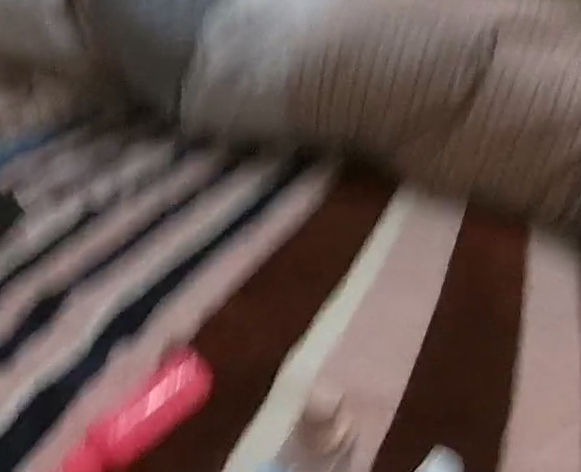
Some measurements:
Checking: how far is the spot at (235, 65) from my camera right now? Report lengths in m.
0.544 metres

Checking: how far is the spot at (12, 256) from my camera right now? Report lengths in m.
0.441 metres

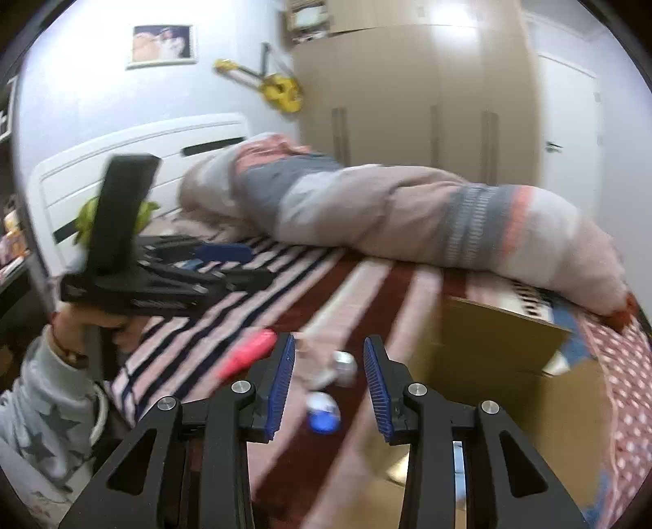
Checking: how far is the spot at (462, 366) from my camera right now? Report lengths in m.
0.235 metres

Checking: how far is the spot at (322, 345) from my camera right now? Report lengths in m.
0.415 metres

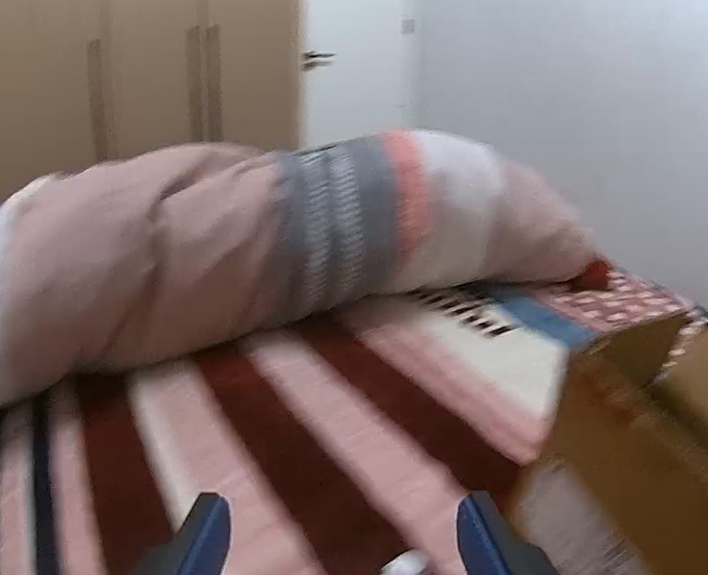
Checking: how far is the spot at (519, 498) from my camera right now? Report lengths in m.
0.304 metres

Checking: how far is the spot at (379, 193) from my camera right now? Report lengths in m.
0.574 metres

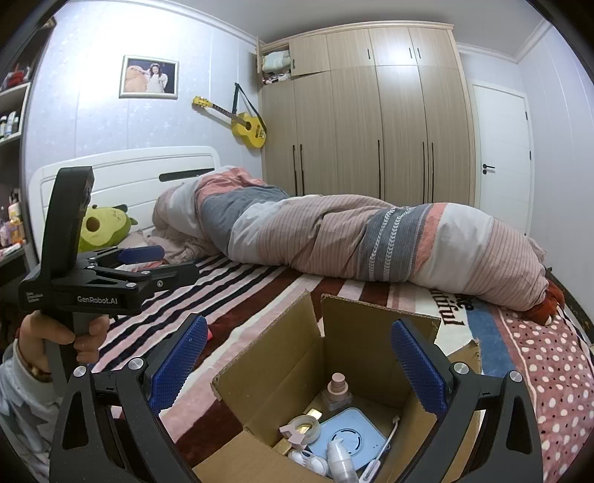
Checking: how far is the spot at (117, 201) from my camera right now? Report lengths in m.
0.977 metres

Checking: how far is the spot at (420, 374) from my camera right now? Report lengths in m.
0.075 metres

